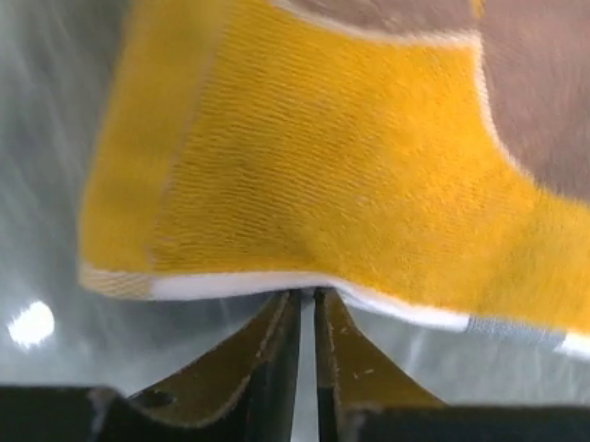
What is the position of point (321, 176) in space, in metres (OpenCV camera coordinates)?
(0.007, -0.011, 0.136)

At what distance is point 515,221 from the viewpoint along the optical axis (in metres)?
0.170

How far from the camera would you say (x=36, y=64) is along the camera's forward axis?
0.363 ft

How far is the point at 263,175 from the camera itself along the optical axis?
0.130 m

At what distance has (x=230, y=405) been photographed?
0.077 m

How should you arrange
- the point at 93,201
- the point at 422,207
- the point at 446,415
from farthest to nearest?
the point at 422,207 > the point at 93,201 > the point at 446,415

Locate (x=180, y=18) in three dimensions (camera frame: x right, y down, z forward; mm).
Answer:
(-23, -40, 113)

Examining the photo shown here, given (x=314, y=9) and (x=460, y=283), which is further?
(x=460, y=283)

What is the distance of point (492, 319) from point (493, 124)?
67 mm

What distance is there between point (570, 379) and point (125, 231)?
7.14 inches

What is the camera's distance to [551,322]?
0.193m

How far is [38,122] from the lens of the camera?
0.115 m

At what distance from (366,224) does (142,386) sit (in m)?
0.070

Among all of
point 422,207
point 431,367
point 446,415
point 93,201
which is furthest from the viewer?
point 431,367

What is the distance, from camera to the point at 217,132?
0.123m

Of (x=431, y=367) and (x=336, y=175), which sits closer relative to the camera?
(x=336, y=175)

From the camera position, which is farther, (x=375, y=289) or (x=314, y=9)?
(x=375, y=289)

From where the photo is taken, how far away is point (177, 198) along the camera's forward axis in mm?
124

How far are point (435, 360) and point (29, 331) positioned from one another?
4.73 inches

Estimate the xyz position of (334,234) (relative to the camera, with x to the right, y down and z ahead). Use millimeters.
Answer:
(10, 3, 143)

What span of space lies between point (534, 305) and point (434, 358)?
0.039 m

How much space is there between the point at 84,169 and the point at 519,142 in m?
0.115

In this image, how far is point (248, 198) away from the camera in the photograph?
13.0 cm
